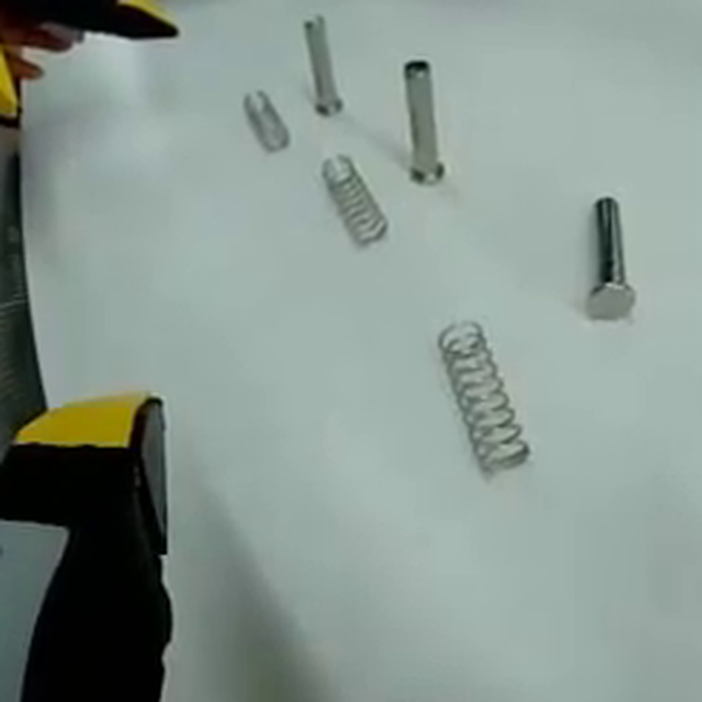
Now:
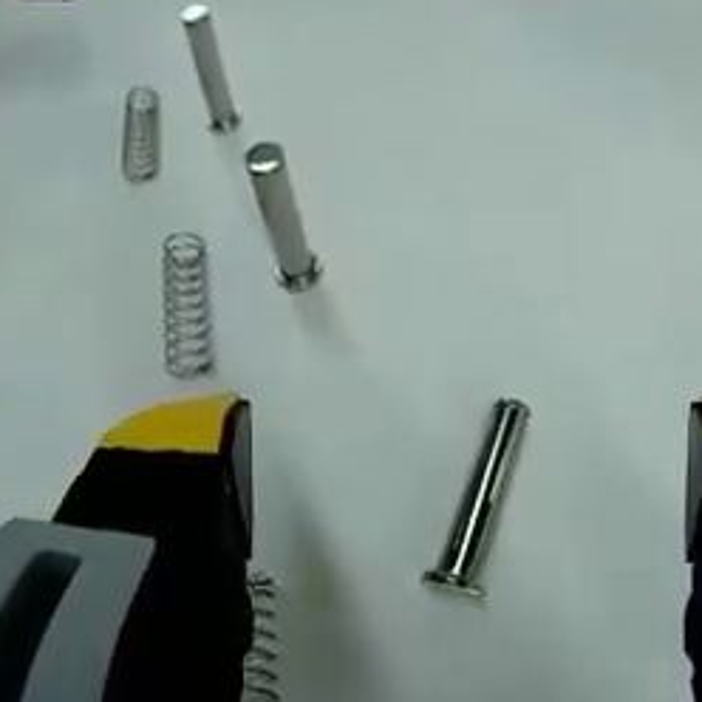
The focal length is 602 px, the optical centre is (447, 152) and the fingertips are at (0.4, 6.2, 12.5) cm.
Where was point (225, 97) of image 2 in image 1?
[330, 85]
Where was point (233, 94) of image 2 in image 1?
[327, 93]
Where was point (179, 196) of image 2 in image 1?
[315, 151]
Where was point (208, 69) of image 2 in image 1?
[319, 61]
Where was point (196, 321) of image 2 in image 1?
[367, 208]
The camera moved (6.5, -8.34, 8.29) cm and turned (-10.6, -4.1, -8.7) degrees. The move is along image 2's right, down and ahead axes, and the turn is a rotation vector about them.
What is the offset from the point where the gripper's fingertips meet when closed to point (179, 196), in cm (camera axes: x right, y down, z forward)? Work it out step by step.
Match in image 1: (315, 151)
Lens distortion: too large to triangulate
Estimated depth ≈ 22.7 cm
Right of the camera ≈ -10.9 cm
Down from the camera ≈ 1.8 cm
Offset = (right, down, depth) − fingertips = (-10.9, 1.8, 22.7) − (0.4, 6.2, 12.5) = (-11.3, -4.4, 10.2) cm
Would closing now pinch that exact spot? no
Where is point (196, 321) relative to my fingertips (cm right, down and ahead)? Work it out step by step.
Match in image 1: (367, 208)
Lens distortion: large, but it has little effect on this depth
Corrected for the turn = (367, 208) rotated by (10.6, 4.1, 8.7) degrees = (411, 87)
Parallax in y = 87 − 321 = -234 px
Pixels from centre = 87 − 152 = -65 px
Depth = (focal length × move down − pixels from centre × move ahead) ÷ parallax = (602 × (-8.34) − (-65) × 8.29) ÷ (-234) = (-5020.68 − (-538.85)) ÷ (-234) = -4481.83 ÷ (-234) = 19.2 cm
Right of the camera ≈ -8.7 cm
Down from the camera ≈ 5.9 cm
Offset = (right, down, depth) − fingertips = (-8.7, 5.9, 19.2) − (0.4, 6.2, 12.5) = (-9.1, -0.3, 6.7) cm
Would closing now pinch that exact spot? no
